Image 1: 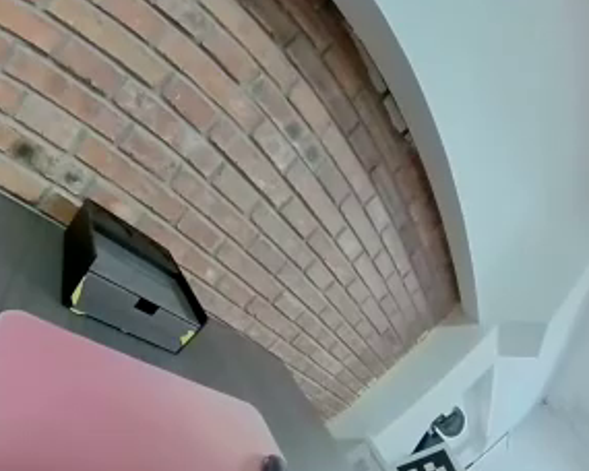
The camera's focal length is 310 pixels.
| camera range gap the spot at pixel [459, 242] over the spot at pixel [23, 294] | 79.1 cm |
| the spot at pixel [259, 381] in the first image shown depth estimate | 63.2 cm |
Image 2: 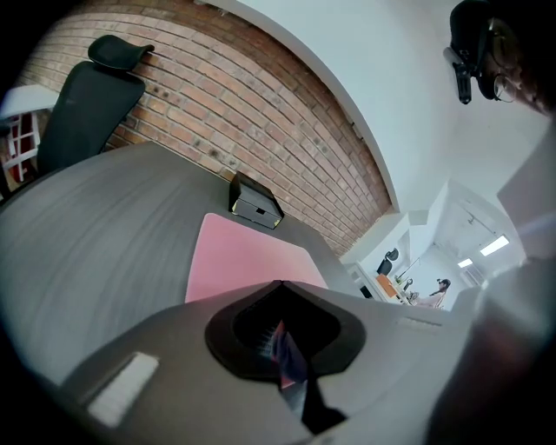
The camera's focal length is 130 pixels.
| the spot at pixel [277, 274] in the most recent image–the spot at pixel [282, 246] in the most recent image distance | 14.8 cm |
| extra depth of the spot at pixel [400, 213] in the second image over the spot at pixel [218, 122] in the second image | 59.5 cm |
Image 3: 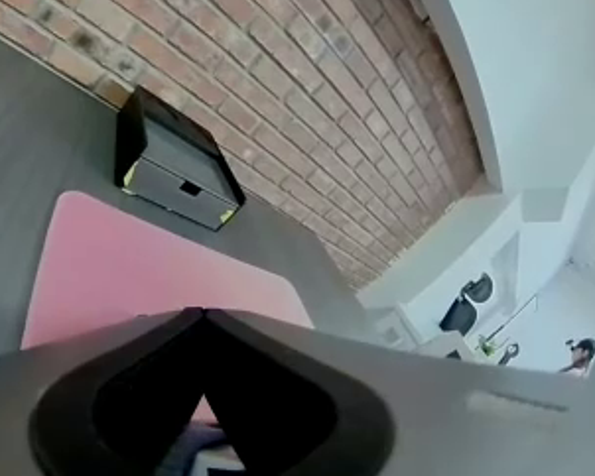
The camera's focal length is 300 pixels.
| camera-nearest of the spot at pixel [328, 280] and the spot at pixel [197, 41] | the spot at pixel [197, 41] |
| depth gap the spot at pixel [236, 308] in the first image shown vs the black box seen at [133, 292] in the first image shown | 44.9 cm |
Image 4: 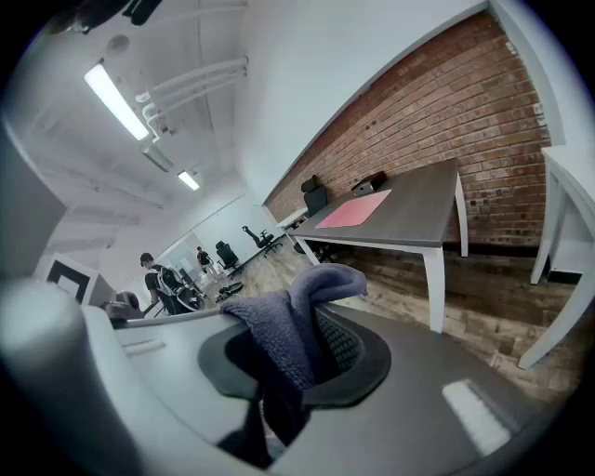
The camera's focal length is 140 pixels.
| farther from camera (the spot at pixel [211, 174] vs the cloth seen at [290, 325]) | the spot at pixel [211, 174] |
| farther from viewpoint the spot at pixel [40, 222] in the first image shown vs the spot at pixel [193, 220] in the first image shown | the spot at pixel [193, 220] in the first image shown |
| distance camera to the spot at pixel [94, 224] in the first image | 42.2 cm |
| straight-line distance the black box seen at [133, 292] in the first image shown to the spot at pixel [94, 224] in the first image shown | 15.8 cm |
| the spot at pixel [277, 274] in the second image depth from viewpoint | 33.7 cm |
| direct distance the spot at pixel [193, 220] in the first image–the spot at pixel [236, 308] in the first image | 27.7 cm |
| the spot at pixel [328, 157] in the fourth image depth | 141.2 cm |
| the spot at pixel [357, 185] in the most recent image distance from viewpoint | 113.1 cm |
